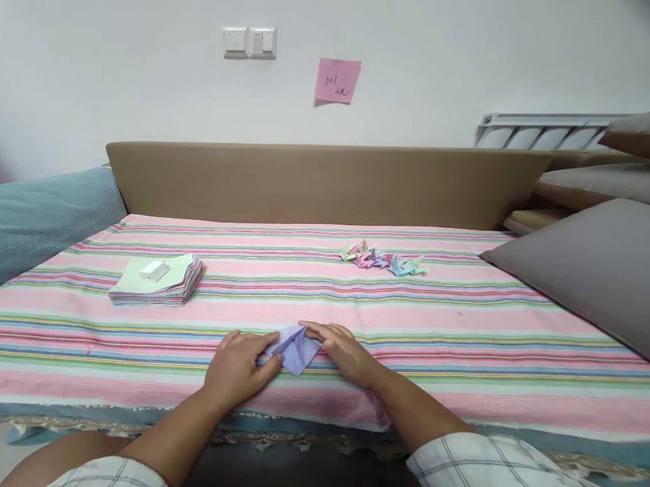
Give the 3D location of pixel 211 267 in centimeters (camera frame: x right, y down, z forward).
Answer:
(-29.3, 8.2, 51.2)

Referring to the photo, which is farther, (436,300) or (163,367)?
(436,300)

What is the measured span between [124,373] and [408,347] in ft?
1.484

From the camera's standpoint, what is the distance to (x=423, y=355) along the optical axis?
0.391 m

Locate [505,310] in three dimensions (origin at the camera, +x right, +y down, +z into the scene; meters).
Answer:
(0.345, 0.177, 0.516)

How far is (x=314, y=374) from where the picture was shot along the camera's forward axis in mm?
325

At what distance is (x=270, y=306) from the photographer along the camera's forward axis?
16.59 inches

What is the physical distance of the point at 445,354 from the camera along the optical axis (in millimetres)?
402

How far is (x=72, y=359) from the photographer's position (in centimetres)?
25.6

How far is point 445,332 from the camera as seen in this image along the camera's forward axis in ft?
1.463

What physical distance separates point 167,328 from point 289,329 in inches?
8.61

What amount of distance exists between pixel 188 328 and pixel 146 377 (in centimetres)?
9.6

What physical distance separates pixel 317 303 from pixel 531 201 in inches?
38.88

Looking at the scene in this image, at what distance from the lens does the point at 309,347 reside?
34.1 cm

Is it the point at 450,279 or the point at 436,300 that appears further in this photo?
the point at 450,279

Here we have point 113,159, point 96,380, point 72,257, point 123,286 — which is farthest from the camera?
point 113,159

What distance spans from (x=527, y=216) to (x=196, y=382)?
1.102 meters

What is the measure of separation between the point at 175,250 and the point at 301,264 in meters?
0.369

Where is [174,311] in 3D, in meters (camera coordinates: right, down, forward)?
(-0.293, 0.176, 0.369)

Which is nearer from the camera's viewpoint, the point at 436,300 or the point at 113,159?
the point at 436,300

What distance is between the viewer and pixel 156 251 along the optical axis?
54.0cm

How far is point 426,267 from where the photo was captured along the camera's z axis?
0.603 m

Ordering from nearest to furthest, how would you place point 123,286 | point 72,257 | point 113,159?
point 123,286
point 72,257
point 113,159
